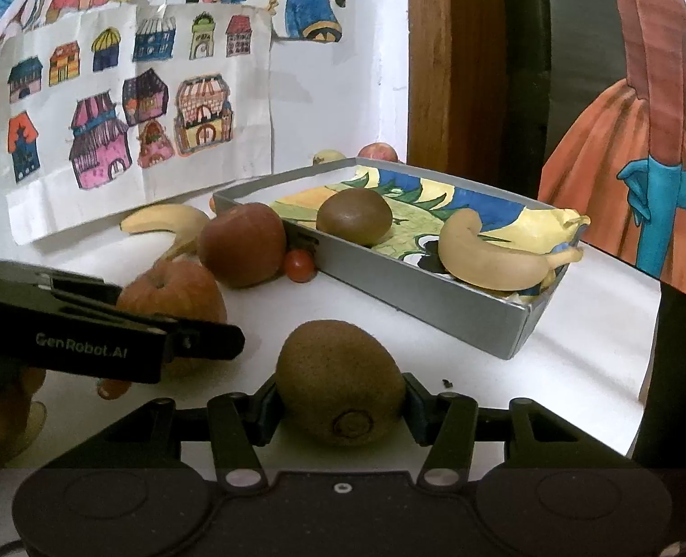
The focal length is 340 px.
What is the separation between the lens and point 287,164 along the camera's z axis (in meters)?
0.49

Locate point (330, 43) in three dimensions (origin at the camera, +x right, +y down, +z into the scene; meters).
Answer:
(-0.019, -0.376, 0.444)

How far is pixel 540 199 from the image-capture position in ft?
1.98

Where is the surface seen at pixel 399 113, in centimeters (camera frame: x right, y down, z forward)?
(9.8, -29.2, 53.9)

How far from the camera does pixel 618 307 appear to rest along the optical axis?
0.23 meters

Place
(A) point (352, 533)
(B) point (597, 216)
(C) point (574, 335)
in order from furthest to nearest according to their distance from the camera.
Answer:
(B) point (597, 216), (C) point (574, 335), (A) point (352, 533)

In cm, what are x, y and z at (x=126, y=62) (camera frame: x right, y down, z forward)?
(-24.9, -25.7, 27.1)

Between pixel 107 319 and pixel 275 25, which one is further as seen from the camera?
pixel 275 25

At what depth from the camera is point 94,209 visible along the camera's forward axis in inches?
12.50

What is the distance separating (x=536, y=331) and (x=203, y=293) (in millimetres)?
210

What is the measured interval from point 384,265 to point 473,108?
18.17 inches

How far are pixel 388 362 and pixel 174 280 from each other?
12.1cm

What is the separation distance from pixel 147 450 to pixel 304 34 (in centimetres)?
53.8

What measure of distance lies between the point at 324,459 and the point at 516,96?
707mm

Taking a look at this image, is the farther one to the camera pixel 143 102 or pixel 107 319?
pixel 143 102

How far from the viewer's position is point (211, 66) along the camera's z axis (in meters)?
0.35

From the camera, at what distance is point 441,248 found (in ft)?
0.88

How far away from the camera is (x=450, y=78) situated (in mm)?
441

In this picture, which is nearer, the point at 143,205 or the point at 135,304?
the point at 135,304

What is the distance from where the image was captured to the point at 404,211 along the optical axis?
391 millimetres

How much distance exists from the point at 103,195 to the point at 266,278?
0.26m

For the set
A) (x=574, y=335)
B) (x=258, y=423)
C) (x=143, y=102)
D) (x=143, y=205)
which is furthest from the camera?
(x=143, y=205)

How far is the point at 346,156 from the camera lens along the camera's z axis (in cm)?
55.8
